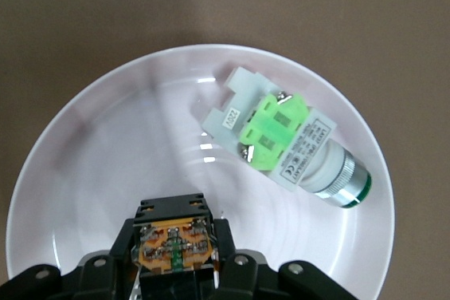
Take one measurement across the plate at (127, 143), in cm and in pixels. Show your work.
Real size: about 16.9 cm
Edge pixels: (29, 153), (390, 183)
Size in pixels = sqrt((390 - 29)^2 + (183 - 153)^2) = 362 px
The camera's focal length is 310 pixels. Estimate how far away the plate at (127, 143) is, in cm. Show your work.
Distance = focal length * real size / size in pixels = 310 * 16.9 / 362 = 14.5 cm
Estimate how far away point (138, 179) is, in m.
0.152
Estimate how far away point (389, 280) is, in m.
0.184
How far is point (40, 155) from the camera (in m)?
0.135
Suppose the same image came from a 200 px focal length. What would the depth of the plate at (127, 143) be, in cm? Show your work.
Distance = focal length * real size / size in pixels = 200 * 16.9 / 362 = 9.3 cm
